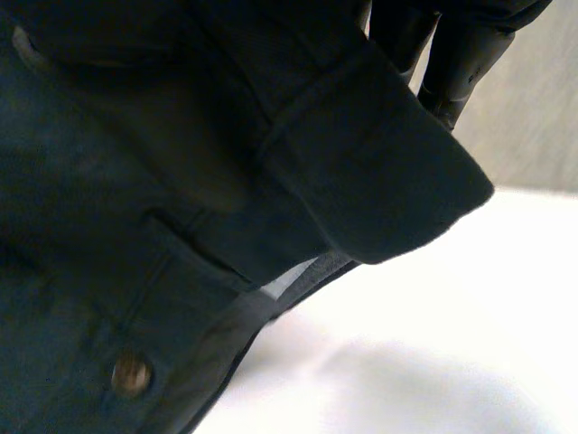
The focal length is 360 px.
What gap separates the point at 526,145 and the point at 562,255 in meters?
0.216

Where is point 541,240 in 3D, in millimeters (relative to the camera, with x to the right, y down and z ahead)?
(294, 30, 405)

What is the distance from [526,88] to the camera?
499 mm

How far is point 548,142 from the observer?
0.498m

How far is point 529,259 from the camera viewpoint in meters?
0.374

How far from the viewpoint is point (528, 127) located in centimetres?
51.0

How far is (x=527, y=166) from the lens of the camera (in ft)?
1.719

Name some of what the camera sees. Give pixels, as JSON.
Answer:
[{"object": "metal button", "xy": [132, 372]}]

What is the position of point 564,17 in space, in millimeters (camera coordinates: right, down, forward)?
(356, -250, 451)

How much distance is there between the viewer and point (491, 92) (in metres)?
0.532

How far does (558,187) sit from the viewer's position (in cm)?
50.4

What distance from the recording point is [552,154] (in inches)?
19.64

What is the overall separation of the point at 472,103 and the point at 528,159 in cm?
11.9

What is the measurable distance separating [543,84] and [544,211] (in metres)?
0.175

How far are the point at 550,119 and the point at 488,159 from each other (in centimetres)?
9.6
